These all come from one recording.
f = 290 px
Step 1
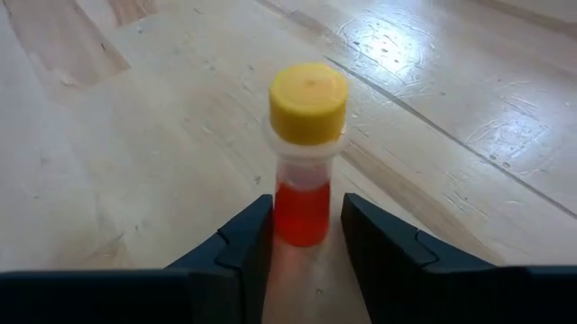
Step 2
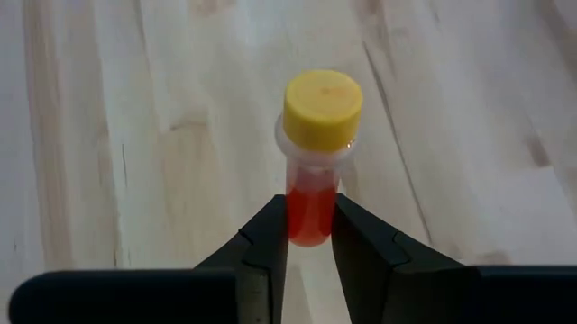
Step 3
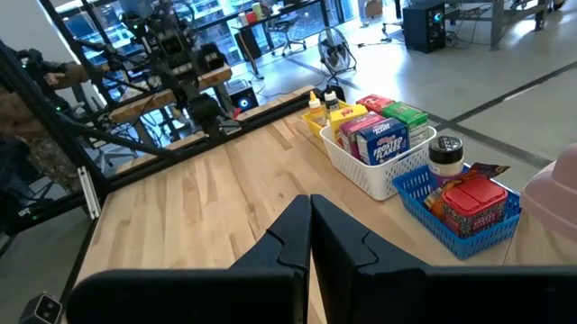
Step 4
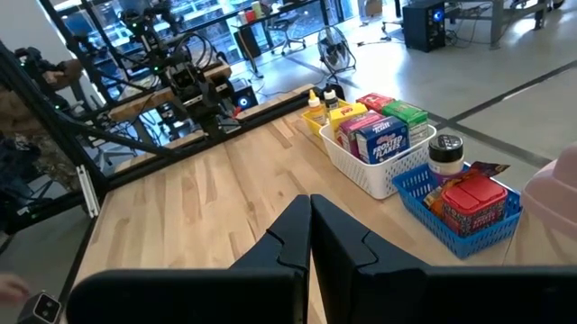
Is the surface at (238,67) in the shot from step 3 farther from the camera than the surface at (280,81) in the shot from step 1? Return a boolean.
True
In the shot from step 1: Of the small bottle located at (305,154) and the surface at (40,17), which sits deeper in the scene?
surface at (40,17)
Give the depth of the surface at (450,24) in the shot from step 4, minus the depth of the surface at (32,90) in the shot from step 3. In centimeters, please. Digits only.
262.6
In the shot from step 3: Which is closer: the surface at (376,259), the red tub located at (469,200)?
surface at (376,259)
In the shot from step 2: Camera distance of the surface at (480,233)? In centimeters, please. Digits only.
18.7
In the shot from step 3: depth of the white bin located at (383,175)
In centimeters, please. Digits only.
48.0
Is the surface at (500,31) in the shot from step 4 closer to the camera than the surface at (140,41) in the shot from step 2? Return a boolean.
False
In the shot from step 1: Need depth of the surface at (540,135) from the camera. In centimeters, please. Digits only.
11.7
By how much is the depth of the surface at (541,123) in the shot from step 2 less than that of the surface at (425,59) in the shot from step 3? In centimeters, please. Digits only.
302.3
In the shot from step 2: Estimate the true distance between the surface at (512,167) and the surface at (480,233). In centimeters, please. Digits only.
4.8
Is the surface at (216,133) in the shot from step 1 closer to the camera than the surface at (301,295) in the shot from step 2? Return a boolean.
True
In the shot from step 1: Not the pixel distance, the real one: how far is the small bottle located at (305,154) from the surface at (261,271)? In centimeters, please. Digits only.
3.5
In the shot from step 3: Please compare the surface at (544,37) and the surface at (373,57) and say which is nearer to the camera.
surface at (544,37)
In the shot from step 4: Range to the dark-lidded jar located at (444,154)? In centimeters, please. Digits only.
40.9
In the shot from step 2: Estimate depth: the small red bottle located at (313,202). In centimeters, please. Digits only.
8.5
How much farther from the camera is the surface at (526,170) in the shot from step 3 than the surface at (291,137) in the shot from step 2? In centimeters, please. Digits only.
149.4
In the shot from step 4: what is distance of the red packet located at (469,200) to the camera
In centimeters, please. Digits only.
36.1
